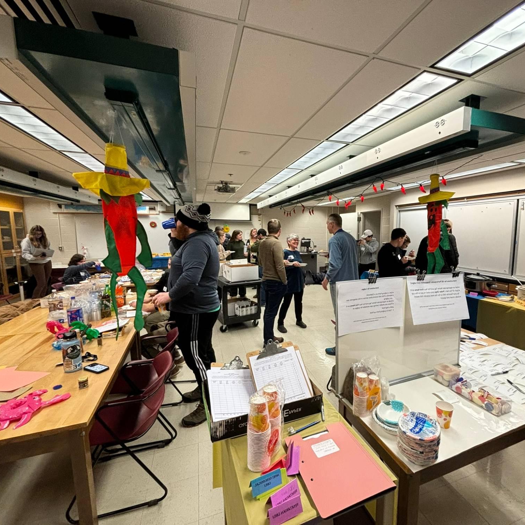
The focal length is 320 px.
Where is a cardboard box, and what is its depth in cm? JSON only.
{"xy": [242, 421], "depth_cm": 120.7}
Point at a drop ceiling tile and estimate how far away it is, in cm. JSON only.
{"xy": [282, 82], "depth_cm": 189.1}
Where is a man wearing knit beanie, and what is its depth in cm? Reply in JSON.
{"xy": [194, 297], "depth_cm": 219.8}
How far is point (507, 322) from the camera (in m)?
2.968
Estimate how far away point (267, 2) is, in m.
1.319
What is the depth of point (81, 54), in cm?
128.2
